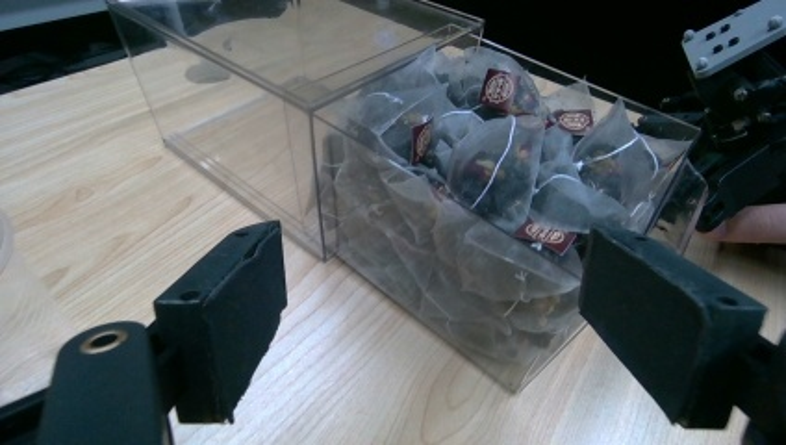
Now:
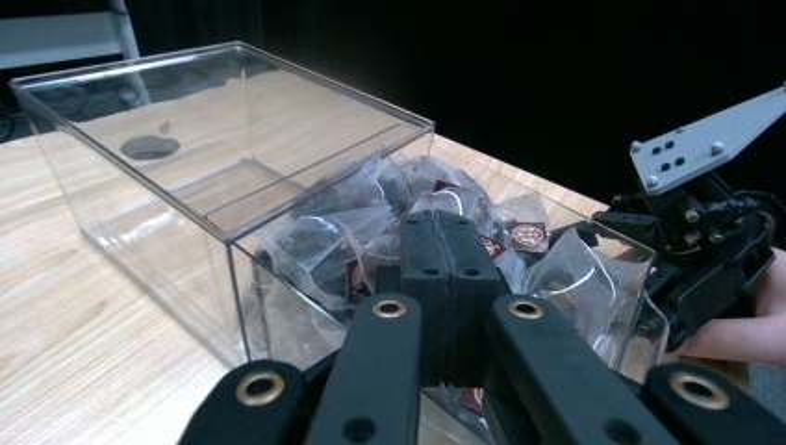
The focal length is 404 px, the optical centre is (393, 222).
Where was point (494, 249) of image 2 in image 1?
[544, 123]
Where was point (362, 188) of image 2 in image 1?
[418, 76]
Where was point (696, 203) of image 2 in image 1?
[746, 82]
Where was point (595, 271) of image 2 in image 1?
[639, 141]
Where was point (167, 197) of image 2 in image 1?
[253, 77]
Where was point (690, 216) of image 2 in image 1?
[738, 93]
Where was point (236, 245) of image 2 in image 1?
[316, 117]
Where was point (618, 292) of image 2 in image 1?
[660, 167]
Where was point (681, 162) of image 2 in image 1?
[734, 42]
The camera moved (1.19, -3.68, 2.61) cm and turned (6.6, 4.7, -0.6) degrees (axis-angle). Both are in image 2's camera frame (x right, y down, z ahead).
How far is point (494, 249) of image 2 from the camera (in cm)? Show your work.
In image 1: (544, 123)
Lens distortion: small
Without the rotation = (544, 123) rotated by (-6.6, -4.7, 0.6) degrees = (505, 174)
Disparity in y = 174 - 249 = -75 px
Pixels from centre = 174 - 222 = -48 px
Depth = (focal length × move down - pixels from centre × move ahead) / disparity = (404 × (-3.68) - (-48) × 2.61) / (-75) = (-1486.72 - (-125.28)) / (-75) = -1361.44 / (-75) = 18.2 cm
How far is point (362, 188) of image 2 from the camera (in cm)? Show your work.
In image 1: (418, 76)
Lens distortion: small
Without the rotation = (418, 76) rotated by (-6.6, -4.7, 0.6) degrees = (386, 127)
Disparity in y = 127 - 188 = -61 px
Pixels from centre = 127 - 222 = -95 px
Depth = (focal length × move down - pixels from centre × move ahead) / disparity = (404 × (-3.68) - (-95) × 2.61) / (-61) = (-1486.72 - (-247.95)) / (-61) = -1238.77 / (-61) = 20.3 cm
